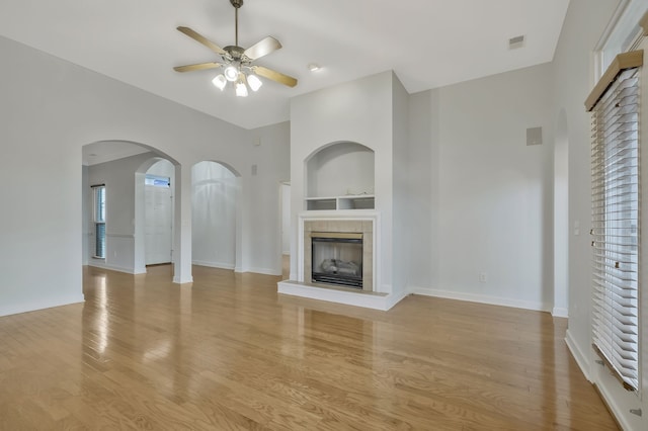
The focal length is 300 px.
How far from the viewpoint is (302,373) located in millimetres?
2348

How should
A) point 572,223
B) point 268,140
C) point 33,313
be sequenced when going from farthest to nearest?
1. point 268,140
2. point 33,313
3. point 572,223

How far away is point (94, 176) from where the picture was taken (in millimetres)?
8312

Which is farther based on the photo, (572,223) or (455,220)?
(455,220)

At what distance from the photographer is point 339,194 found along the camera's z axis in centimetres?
527

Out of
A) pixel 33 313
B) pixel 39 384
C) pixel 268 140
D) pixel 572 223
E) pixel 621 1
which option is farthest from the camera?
pixel 268 140

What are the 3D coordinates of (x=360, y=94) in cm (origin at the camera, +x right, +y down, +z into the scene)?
(56, -183, 458)

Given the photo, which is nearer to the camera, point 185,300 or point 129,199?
point 185,300

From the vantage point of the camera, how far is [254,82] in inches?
134

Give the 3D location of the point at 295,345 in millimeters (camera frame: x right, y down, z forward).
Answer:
(-275, 1239, 2889)

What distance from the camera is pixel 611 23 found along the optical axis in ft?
6.28

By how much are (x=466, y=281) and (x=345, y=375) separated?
3.05m

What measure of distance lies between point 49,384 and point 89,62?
4.19 meters

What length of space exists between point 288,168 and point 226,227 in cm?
242

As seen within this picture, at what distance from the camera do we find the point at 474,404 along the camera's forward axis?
1973mm

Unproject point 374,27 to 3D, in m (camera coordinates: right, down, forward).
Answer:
(0.57, -2.12, 3.43)

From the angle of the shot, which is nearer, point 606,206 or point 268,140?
point 606,206

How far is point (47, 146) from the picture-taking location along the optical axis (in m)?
4.11

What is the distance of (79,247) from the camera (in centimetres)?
441

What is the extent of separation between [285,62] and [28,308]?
4.66m

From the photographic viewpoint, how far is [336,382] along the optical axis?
2219mm

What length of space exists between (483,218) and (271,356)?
3.57 m

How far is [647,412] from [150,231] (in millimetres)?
8958
